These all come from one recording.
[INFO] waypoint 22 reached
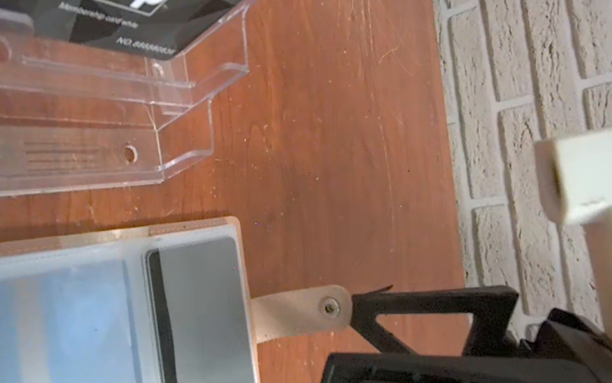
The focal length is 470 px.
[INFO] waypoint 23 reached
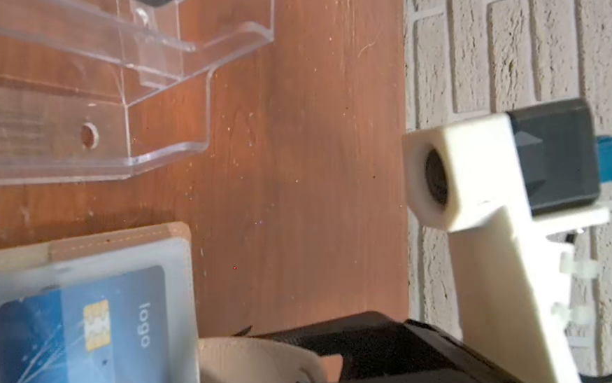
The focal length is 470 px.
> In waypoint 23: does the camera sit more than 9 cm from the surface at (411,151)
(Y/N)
Y.
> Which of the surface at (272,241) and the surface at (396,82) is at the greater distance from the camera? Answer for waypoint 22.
The more distant is the surface at (396,82).
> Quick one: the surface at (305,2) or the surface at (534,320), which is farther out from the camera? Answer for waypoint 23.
Probably the surface at (305,2).
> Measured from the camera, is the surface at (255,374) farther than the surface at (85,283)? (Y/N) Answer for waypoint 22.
Y.
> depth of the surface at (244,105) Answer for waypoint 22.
Looks like 26.9 cm.
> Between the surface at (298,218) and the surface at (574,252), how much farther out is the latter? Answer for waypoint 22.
I'd say 35.7 cm.
